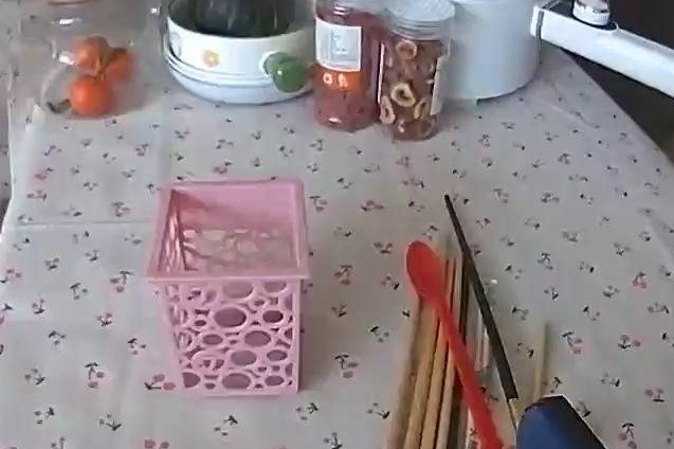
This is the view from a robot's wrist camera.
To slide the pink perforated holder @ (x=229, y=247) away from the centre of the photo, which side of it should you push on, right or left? right
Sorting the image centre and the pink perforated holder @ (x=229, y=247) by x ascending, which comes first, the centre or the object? the object
